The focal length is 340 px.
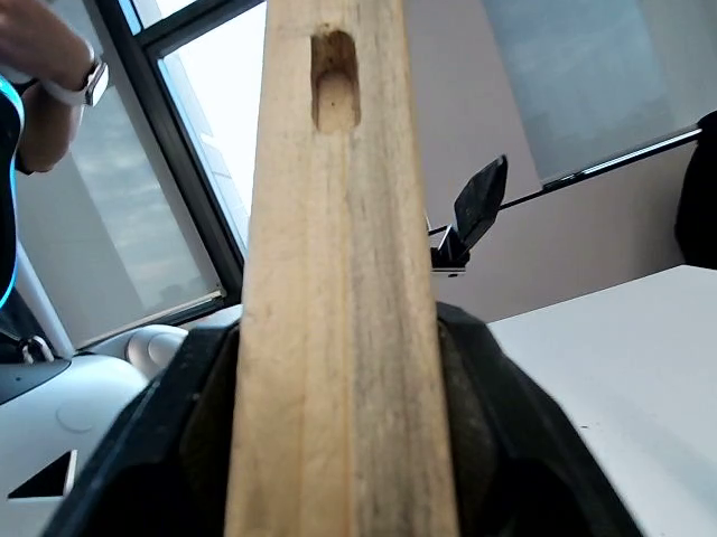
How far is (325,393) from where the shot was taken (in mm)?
67

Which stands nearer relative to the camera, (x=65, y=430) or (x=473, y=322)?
(x=473, y=322)

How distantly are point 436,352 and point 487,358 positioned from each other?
1.0cm

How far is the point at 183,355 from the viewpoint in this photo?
67mm

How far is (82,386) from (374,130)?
207 millimetres

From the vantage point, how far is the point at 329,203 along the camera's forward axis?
0.266 ft

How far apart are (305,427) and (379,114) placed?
0.077 metres

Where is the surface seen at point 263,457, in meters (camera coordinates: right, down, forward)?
(-0.017, 0.032, 0.065)

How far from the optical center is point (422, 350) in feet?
0.227

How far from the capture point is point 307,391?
2.67 inches

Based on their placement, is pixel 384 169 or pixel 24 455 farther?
pixel 24 455

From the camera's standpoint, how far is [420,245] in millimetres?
77

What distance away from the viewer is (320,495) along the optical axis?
62 millimetres

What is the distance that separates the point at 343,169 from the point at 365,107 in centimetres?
1.9

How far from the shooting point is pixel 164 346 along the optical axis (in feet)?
0.975

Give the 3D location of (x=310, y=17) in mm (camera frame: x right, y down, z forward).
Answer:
(-11, -77, 96)
